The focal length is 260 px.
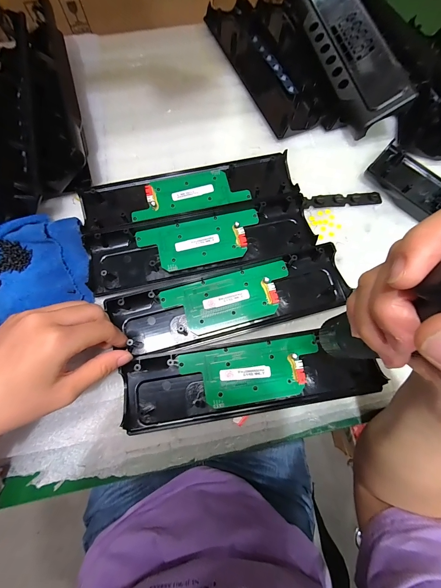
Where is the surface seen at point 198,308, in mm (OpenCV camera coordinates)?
(-23, 15, 272)

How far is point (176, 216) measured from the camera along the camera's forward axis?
29.8cm

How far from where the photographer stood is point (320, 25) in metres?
0.35

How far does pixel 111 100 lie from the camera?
0.36 meters

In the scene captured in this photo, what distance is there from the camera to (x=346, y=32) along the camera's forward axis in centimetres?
32.9

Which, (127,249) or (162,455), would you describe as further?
(127,249)

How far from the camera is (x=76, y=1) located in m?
0.66

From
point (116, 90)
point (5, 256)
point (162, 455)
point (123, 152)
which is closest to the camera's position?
point (162, 455)

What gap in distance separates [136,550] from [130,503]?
0.278ft

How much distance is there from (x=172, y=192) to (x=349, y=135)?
9.60 inches

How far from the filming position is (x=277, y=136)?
339mm

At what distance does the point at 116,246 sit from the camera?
11.54 inches

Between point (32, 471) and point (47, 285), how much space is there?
0.579 feet

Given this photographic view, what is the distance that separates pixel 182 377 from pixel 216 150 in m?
0.28

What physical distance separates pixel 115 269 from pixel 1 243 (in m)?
0.13

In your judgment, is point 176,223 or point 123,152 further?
point 123,152

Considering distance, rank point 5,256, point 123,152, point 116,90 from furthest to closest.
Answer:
point 116,90 > point 123,152 > point 5,256

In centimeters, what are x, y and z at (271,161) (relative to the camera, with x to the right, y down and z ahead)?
(6.1, -15.7, 31.2)

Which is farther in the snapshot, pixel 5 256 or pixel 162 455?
pixel 5 256

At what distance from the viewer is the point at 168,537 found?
297mm

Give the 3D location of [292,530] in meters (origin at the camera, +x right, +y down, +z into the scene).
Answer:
(0.091, 0.299, 0.332)

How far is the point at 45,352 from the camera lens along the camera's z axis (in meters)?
0.18

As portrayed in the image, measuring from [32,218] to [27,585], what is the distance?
120.4 centimetres
